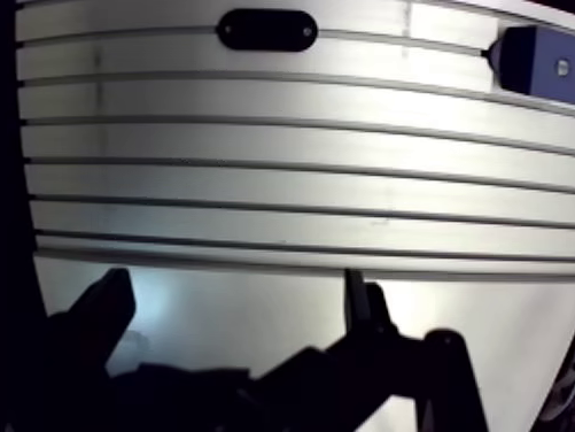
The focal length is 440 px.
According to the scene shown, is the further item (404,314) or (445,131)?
(404,314)

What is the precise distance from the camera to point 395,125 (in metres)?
0.48

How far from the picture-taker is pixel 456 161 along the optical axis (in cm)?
48.2

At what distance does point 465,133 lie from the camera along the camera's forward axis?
1.550 feet

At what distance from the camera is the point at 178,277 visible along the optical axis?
1.746 feet

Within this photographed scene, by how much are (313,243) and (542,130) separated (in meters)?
0.31

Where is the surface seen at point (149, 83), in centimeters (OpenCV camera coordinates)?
(-15.6, -14.9, 46.3)

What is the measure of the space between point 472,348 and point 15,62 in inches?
28.60

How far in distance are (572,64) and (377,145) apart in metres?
0.24

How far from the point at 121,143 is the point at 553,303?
61.4cm

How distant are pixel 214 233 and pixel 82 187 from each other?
181mm

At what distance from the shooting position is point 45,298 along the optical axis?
554 millimetres

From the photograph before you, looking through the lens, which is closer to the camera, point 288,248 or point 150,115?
point 150,115

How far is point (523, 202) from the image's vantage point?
495 mm

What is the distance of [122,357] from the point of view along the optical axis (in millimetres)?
587

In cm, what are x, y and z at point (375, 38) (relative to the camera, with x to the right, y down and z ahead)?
(9.3, -19.3, 44.2)

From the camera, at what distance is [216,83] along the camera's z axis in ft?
1.51

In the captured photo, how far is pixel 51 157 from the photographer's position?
50.0cm

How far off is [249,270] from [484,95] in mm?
348

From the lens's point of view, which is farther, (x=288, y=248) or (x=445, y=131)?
(x=288, y=248)

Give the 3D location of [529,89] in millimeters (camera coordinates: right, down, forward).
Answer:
(242, -130, 382)
